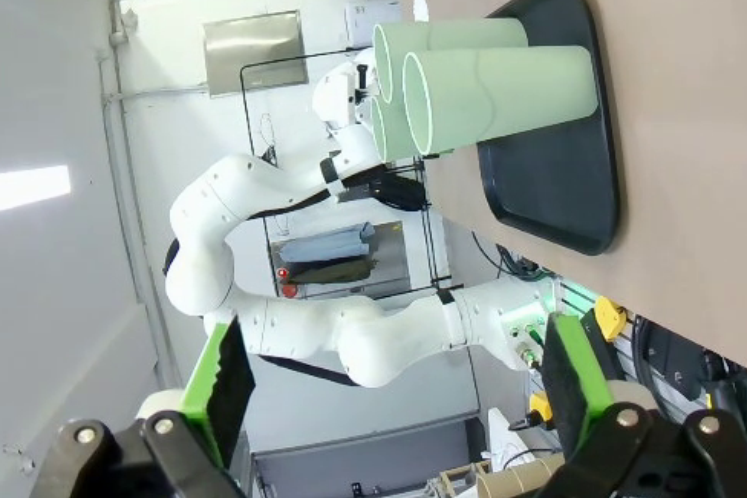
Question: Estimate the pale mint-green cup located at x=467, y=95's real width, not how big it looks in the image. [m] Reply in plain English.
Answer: Roughly 0.070 m.

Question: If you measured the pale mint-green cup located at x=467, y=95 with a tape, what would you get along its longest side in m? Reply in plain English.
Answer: It's 0.169 m long.

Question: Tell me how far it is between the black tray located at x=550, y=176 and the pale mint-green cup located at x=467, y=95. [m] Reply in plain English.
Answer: The distance is about 0.207 m.

